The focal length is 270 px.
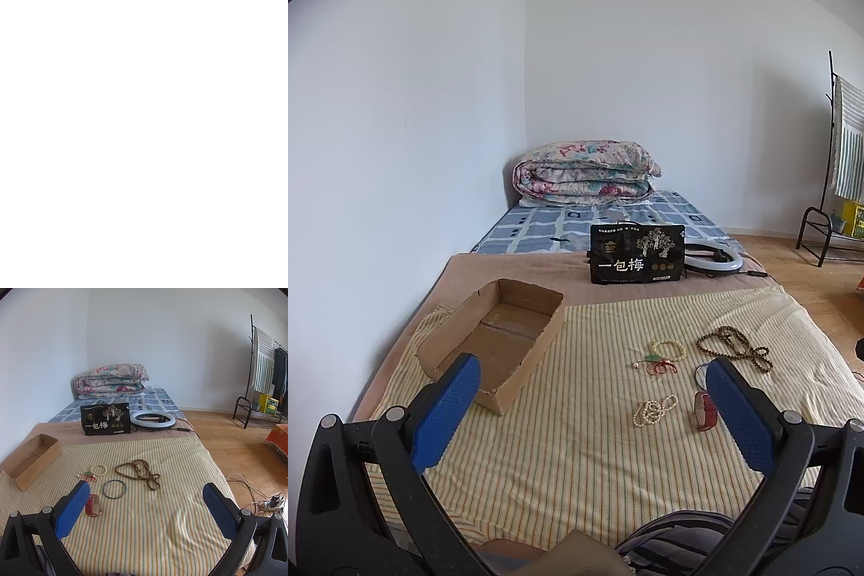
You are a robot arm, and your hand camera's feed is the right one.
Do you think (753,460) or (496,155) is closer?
(753,460)

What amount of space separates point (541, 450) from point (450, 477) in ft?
0.448

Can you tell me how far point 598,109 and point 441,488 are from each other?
74.91 inches

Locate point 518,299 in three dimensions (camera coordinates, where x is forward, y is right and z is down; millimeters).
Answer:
(583, -124, 25)

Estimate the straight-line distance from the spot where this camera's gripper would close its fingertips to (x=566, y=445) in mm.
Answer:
273

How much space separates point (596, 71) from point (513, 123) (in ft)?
2.185

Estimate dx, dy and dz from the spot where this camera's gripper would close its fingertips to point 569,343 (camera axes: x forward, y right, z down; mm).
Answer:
(373, -19, 73)

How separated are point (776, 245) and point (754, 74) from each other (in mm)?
1362

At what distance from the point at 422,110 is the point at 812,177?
266.8 cm

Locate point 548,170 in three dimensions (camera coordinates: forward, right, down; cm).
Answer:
(126.2, -14.2, -58.0)

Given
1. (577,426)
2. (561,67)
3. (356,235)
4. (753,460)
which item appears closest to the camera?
(753,460)

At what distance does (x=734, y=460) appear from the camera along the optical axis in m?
0.273

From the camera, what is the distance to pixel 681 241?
63.9 cm

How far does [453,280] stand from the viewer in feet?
2.303

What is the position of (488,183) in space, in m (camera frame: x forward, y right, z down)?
(1.083, -0.380, -0.450)

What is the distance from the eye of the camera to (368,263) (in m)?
0.428

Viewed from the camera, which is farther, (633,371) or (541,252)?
(541,252)

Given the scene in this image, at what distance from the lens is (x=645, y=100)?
1.433m

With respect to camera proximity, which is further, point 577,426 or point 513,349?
point 513,349

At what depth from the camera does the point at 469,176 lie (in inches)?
34.45

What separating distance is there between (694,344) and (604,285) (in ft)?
0.913

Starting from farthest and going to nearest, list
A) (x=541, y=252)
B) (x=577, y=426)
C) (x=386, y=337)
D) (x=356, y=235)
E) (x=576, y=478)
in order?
(x=541, y=252), (x=386, y=337), (x=356, y=235), (x=577, y=426), (x=576, y=478)

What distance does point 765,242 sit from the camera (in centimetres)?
177.0

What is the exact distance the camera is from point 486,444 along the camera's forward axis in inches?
12.90

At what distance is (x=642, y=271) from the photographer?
0.669 metres

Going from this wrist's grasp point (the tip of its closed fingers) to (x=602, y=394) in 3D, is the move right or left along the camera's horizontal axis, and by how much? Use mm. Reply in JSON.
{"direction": "right", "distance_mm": 34}

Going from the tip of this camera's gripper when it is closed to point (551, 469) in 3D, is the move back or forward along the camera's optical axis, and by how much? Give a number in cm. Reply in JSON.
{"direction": "forward", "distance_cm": 16.7}
